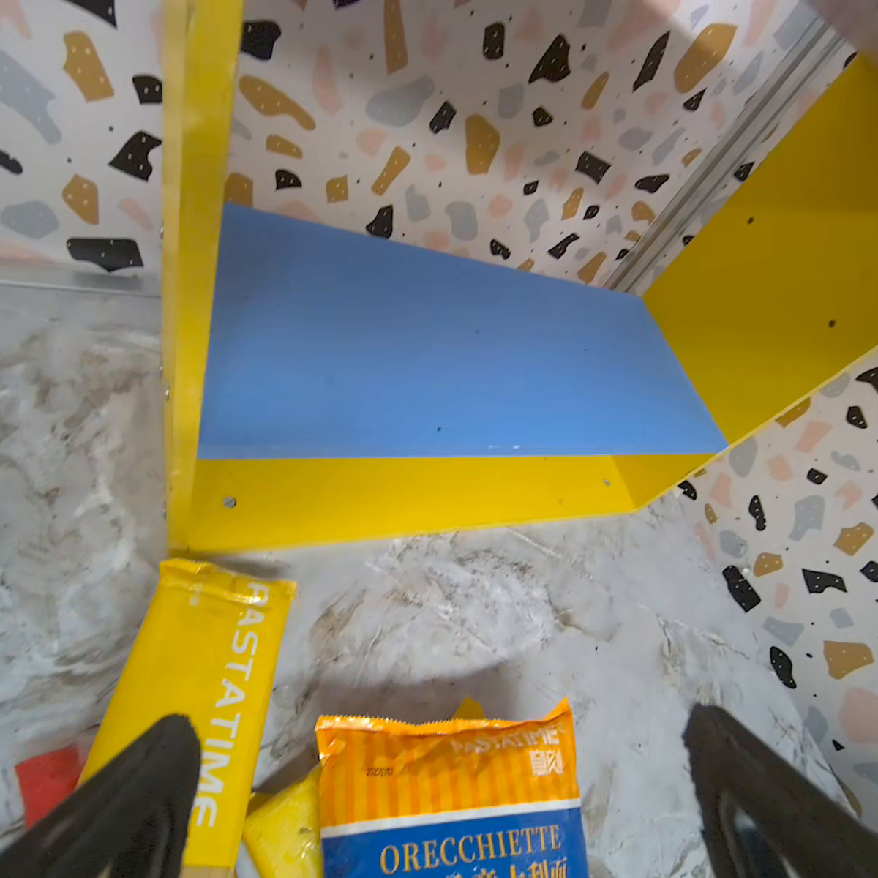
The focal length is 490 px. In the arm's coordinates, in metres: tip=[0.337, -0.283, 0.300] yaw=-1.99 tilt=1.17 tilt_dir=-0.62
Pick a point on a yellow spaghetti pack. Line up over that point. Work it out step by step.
Yellow spaghetti pack: pixel (215, 669)
Where the gripper would land: (246, 831)
Error right in the picture ≈ -0.036 m
Error up in the picture ≈ 0.076 m
Picture right, in the arm's axes = (cos(yaw), sin(yaw)) = (cos(-1.99), sin(-1.99)) = (-0.407, -0.913)
Picture up, in the arm's axes = (-sin(yaw), cos(yaw)) = (0.913, -0.407)
Move = error right × picture right + error up × picture up = -0.036 × (-0.407, -0.913) + 0.076 × (0.913, -0.407) = (0.084, 0.002) m
New position = tip + move = (0.337, -0.283) + (0.084, 0.002) = (0.421, -0.281) m
Distance to move = √(0.084² + 0.002²) = 0.084 m
Already lined up (within 0.02 m)? 0.084 ≥ 0.02, so no
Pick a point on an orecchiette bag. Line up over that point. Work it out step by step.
Orecchiette bag: pixel (451, 799)
Where the gripper would land: (246, 831)
Error right in the picture ≈ 0.109 m
Error up in the picture ≈ 0.016 m
Picture right, in the arm's axes = (cos(yaw), sin(yaw)) = (cos(-1.99), sin(-1.99)) = (-0.407, -0.913)
Picture up, in the arm's axes = (-sin(yaw), cos(yaw)) = (0.913, -0.407)
Move = error right × picture right + error up × picture up = 0.109 × (-0.407, -0.913) + 0.016 × (0.913, -0.407) = (-0.030, -0.106) m
New position = tip + move = (0.337, -0.283) + (-0.030, -0.106) = (0.307, -0.389) m
Distance to move = √((-0.030)² + (-0.106)²) = 0.110 m
Already lined up (within 0.02 m)? 0.110 ≥ 0.02, so no
